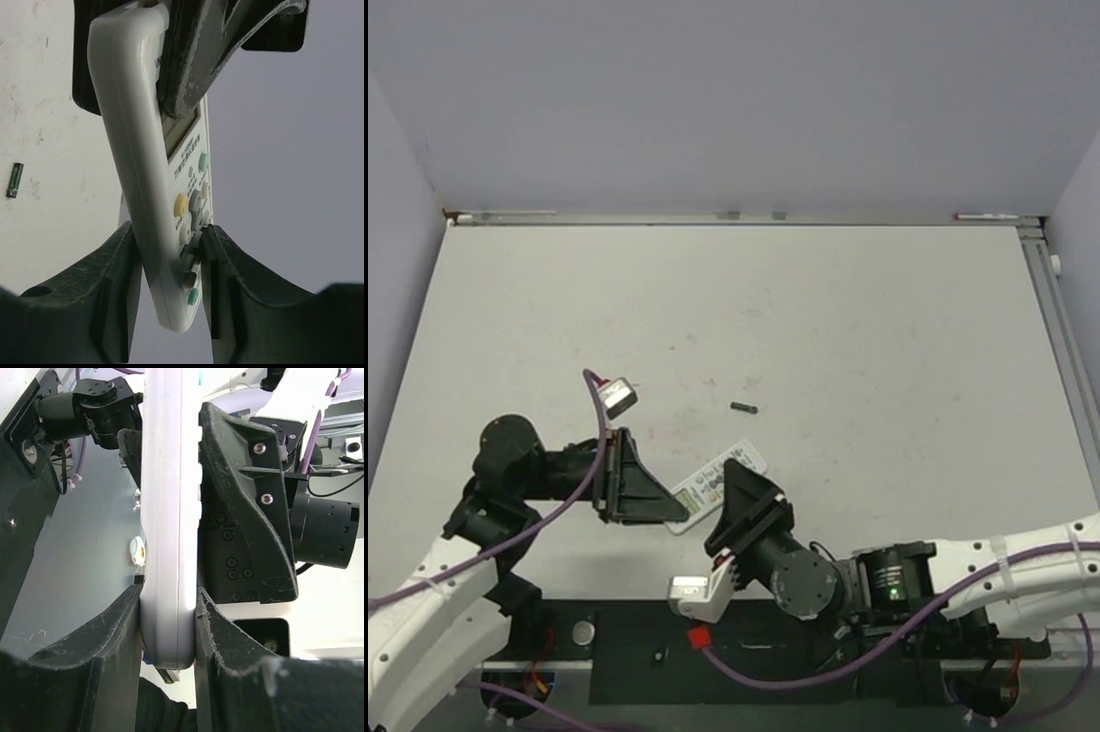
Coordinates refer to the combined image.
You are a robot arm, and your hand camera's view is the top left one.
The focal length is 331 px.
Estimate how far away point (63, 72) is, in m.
0.471
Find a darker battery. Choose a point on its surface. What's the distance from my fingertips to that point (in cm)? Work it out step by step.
Where the fingertips would meet: at (169, 221), depth ≈ 14.9 cm
Darker battery: at (13, 180), depth ≈ 39.1 cm
Forward = object depth − fingertip depth = 39.1 − 14.9 = 24.2 cm
Right of the fingertips ≈ -19.1 cm
Down from the fingertips ≈ -2.0 cm
Distance = √(forward² + right² + down²) = √(24.2² + (-19.1)² + (-2.0)²) = 30.9 cm
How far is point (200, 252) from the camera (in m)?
0.123
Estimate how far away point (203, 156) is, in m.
0.119
